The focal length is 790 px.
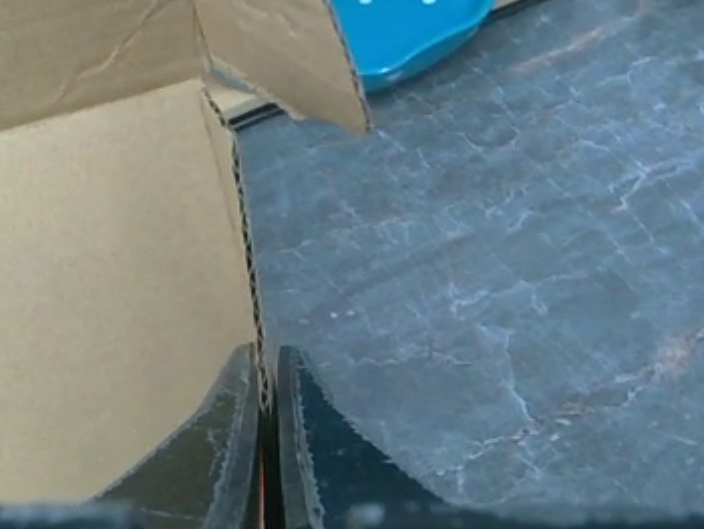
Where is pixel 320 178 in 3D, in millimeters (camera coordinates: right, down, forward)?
(-16, -42, 386)

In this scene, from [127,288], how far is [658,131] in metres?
0.288

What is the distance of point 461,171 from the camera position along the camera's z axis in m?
0.376

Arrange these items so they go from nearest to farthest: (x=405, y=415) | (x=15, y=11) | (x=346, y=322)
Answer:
1. (x=15, y=11)
2. (x=405, y=415)
3. (x=346, y=322)

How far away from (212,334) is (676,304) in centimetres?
22.3

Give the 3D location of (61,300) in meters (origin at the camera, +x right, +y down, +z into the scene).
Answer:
(-0.062, 0.008, 0.164)

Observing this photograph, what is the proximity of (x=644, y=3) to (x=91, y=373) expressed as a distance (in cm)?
36.6

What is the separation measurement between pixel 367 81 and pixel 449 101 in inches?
1.99

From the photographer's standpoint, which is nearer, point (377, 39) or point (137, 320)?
point (137, 320)

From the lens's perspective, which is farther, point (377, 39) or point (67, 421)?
point (377, 39)

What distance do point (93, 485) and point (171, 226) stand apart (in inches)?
2.30

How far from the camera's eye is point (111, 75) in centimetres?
16.3

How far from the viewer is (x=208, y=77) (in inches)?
6.78

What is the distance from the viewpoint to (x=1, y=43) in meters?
0.148

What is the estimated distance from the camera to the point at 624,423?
0.301 m

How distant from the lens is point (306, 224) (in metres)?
0.372

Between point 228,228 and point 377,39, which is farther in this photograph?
point 377,39

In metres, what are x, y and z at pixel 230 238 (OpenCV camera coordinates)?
(-0.026, -0.006, 0.169)

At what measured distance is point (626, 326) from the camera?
1.056 ft

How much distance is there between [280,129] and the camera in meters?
0.407

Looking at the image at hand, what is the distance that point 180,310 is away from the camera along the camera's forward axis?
0.547 feet

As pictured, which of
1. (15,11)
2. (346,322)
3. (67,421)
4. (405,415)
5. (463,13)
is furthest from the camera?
(463,13)

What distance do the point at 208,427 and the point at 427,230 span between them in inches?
10.48
